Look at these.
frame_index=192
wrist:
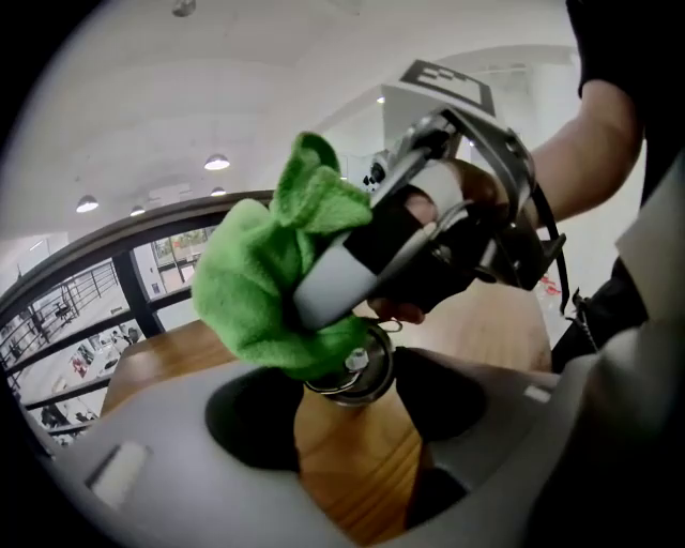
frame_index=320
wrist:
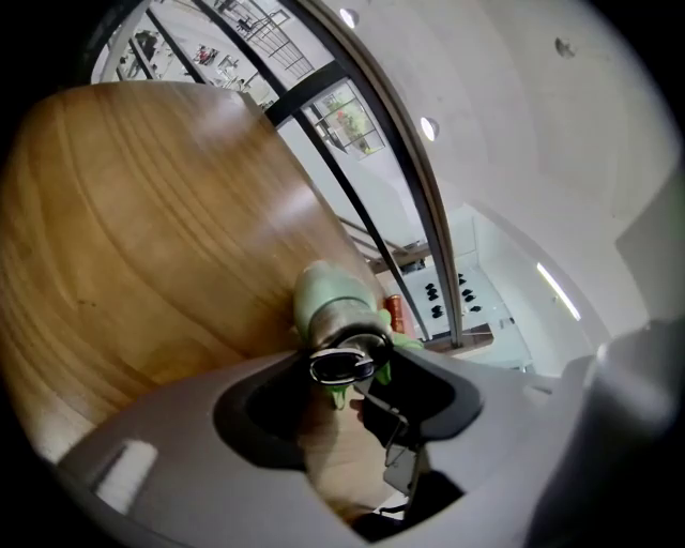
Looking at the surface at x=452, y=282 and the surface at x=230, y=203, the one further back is the surface at x=452, y=282.
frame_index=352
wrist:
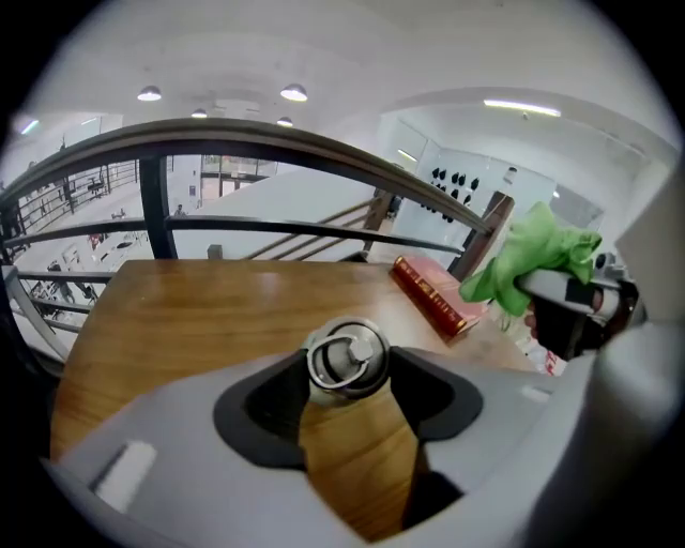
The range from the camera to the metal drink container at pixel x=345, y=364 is 3.8 inches.
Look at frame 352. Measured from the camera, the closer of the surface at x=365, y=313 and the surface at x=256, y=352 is the surface at x=256, y=352.
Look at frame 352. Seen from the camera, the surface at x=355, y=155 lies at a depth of 13.4 inches.
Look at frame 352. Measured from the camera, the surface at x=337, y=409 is 6.1 inches away.
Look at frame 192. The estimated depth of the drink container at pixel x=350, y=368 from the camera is 2.4 inches.
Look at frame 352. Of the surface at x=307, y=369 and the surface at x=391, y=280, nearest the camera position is the surface at x=307, y=369.
